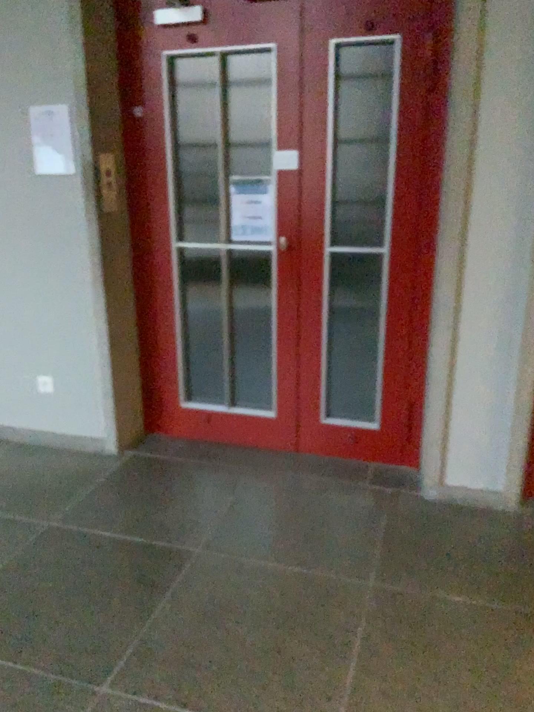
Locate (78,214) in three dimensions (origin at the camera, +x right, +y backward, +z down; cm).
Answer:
(-90, -287, -64)

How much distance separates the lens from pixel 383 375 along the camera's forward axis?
9.44ft

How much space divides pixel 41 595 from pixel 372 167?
2.16 metres

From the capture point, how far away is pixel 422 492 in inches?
107

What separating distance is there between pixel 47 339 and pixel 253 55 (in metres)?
1.72

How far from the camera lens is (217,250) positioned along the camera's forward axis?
3.00 meters

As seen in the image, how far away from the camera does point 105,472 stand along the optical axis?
9.68ft

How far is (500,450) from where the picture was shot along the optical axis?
101 inches

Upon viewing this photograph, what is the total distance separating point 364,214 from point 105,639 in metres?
1.98

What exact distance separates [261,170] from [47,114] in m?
1.02

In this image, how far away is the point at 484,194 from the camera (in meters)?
2.33

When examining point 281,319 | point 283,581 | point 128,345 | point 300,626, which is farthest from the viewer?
point 128,345

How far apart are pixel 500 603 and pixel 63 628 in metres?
1.46

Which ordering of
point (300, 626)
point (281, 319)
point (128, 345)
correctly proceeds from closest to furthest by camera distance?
point (300, 626) → point (281, 319) → point (128, 345)

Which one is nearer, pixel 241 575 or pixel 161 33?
pixel 241 575

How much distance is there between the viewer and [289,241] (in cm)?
285

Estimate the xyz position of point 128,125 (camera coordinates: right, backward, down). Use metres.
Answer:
(-0.67, -2.92, -1.08)

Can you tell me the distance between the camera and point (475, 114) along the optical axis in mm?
2254

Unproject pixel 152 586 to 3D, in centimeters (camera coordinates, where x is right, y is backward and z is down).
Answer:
(-40, -213, 85)

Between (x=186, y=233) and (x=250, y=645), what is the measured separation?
6.39ft

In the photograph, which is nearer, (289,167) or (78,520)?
(78,520)

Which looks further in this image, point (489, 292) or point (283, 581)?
point (489, 292)

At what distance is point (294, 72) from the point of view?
263 centimetres
